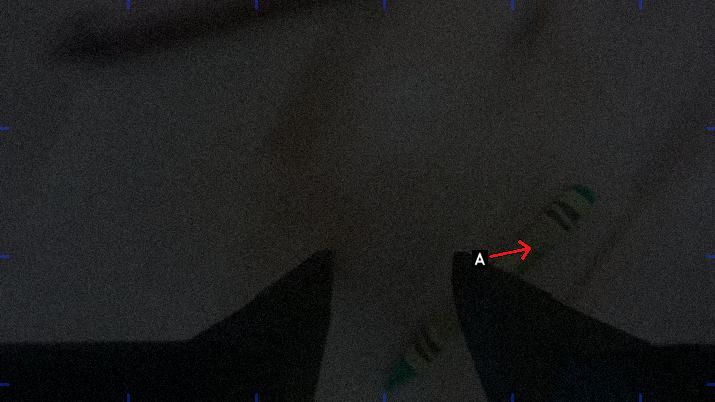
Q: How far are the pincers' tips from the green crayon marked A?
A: 48 mm
